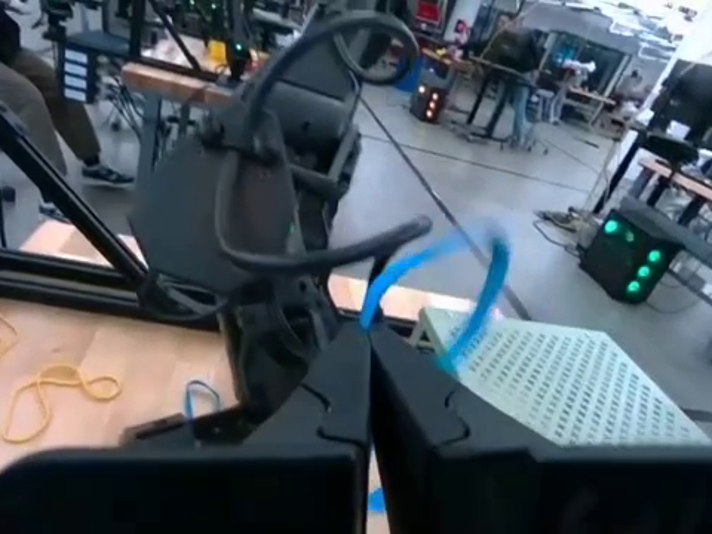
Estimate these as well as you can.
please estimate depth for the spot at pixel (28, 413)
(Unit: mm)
417 mm

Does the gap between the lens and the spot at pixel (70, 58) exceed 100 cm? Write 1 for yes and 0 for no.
1

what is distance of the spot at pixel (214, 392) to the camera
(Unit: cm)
50.5 cm

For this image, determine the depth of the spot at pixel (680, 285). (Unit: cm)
357.8 cm

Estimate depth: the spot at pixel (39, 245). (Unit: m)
0.609 m

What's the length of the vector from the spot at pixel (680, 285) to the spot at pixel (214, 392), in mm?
3936 mm

